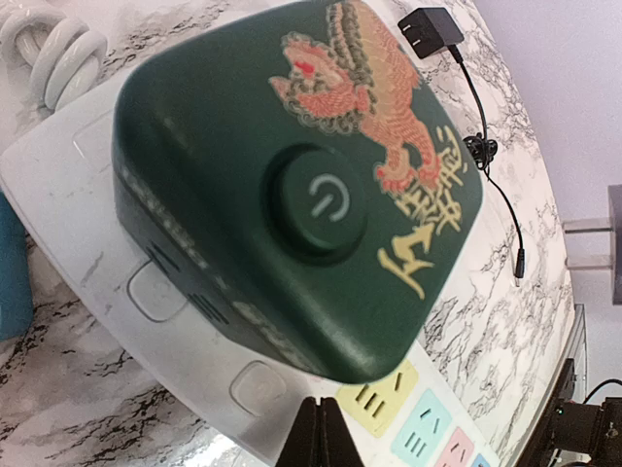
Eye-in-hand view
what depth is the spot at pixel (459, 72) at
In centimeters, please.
Estimated at 25.3cm.

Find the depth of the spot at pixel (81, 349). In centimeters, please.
I'd estimate 8.9cm.

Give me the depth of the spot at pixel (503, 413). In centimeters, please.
That's 23.2cm.

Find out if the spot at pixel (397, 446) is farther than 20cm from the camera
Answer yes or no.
no

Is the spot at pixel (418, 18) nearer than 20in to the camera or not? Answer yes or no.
yes

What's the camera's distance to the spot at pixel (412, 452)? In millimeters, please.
Somewhere near 124mm.

